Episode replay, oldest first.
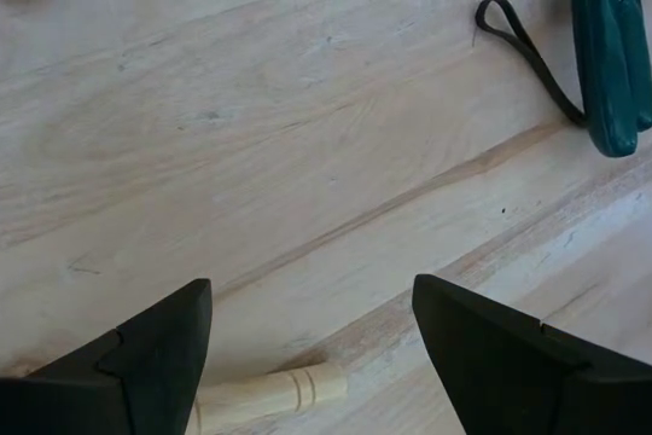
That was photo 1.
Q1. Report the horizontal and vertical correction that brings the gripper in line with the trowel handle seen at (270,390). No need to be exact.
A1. To face the trowel handle seen at (270,390) head-on, the hand should translate 1 centimetre to the left and 6 centimetres down.

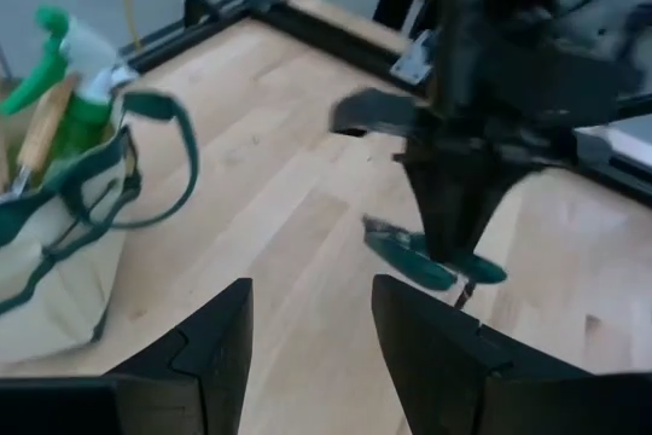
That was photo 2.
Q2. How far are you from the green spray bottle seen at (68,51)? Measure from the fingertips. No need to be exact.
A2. The green spray bottle seen at (68,51) sits 24 centimetres from the gripper's fingertips.

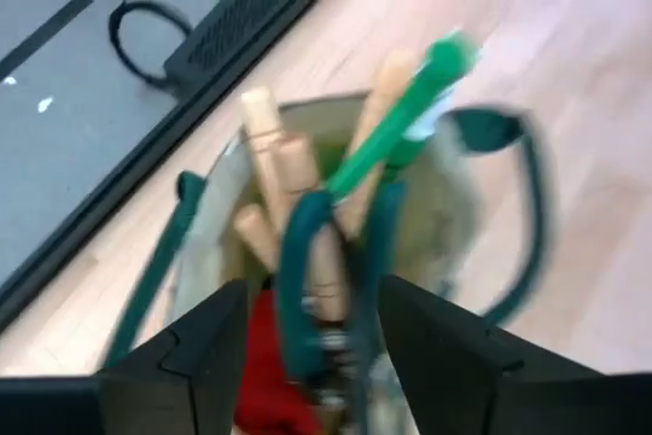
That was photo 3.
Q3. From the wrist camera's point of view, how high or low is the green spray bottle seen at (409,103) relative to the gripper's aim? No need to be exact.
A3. Aligning the fingers with the green spray bottle seen at (409,103), as seen in the wrist camera, takes a vertical move of 5 centimetres up.

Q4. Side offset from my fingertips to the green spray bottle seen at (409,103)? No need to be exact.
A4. The off-center distance of the green spray bottle seen at (409,103) from the gripper centerline is 4 centimetres to the right.

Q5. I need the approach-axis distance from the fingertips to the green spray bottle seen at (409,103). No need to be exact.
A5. Depth-wise, along the approach, the green spray bottle seen at (409,103) lies in front of the fingers by 6 centimetres.

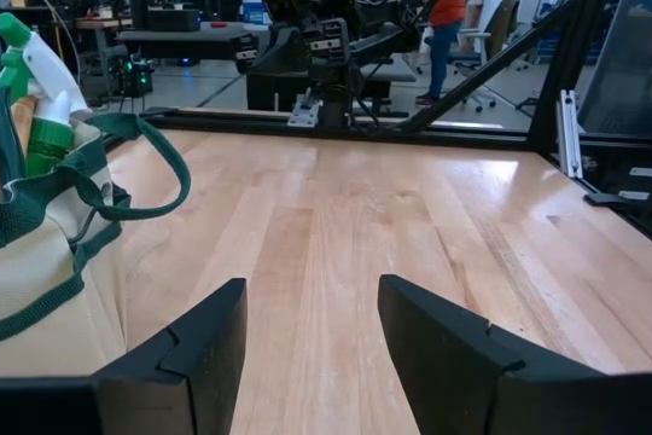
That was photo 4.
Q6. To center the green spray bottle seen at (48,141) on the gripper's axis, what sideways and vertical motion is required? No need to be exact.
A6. The end effector points straight at the green spray bottle seen at (48,141) after shifting 17 centimetres to the left and 1 centimetre up.

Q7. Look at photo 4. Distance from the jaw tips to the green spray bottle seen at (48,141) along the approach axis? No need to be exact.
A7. Ignoring sideways offset, the green spray bottle seen at (48,141) is ahead of the fingertips along the tool axis by 18 centimetres.

